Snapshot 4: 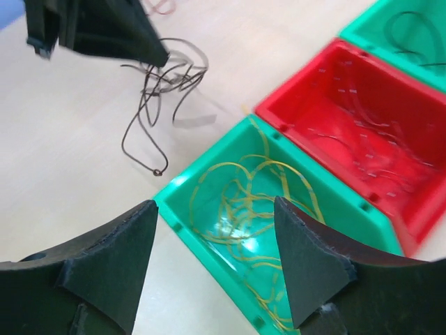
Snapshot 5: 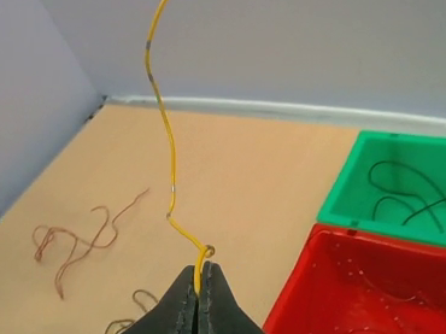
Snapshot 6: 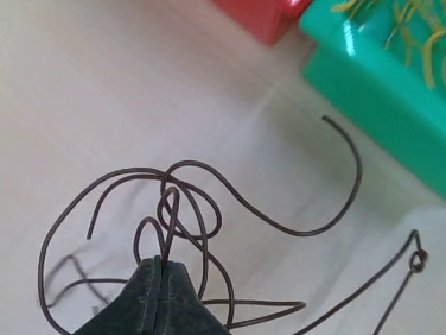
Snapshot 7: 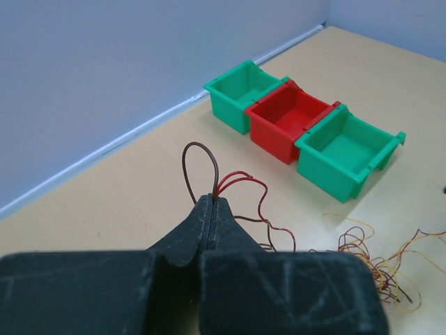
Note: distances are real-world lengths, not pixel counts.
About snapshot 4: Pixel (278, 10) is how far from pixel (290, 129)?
26.8 cm.

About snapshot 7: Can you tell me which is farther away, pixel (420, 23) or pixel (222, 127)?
Pixel (420, 23).

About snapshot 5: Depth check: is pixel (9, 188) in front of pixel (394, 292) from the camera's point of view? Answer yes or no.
No.

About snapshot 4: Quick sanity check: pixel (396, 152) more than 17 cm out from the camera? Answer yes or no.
Yes.

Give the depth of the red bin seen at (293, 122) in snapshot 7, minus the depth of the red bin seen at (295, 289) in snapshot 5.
21.7 cm.

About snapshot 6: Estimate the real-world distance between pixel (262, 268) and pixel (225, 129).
7.3 cm.

